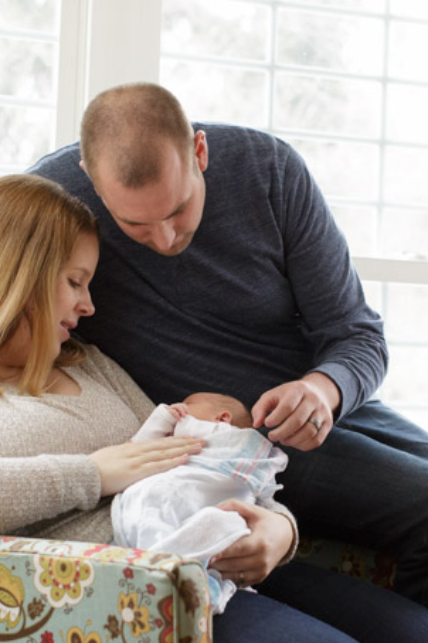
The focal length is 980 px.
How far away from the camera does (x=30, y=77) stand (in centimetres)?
259

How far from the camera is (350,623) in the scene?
1.53 meters

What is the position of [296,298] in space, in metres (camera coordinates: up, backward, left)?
(0.05, -1.93, -0.16)

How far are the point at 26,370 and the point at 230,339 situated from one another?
444 millimetres

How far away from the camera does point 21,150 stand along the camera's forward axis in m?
2.59

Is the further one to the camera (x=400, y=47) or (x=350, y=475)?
(x=400, y=47)

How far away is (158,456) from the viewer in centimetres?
143

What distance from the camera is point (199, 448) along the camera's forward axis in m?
1.47

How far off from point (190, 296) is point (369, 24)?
4.73ft

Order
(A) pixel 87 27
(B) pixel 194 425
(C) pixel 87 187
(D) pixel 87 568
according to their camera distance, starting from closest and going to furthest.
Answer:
(D) pixel 87 568
(B) pixel 194 425
(C) pixel 87 187
(A) pixel 87 27

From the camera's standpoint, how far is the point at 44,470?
134cm

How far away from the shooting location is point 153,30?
2648 millimetres

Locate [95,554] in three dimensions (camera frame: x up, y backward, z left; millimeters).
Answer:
(-265, -1109, 135)

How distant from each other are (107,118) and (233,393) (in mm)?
560

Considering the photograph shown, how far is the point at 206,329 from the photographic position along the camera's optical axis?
1.86 m

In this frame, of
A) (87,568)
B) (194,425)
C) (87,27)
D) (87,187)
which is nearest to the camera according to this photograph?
(87,568)

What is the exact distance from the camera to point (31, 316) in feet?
5.28

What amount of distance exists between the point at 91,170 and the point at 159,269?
0.84ft

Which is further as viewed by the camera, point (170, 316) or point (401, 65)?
point (401, 65)

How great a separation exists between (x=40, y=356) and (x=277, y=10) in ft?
5.33

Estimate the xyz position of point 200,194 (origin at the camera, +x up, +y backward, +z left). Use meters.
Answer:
(0.23, -1.76, 0.02)

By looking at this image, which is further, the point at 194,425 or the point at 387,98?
the point at 387,98

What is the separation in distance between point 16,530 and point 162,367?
53cm
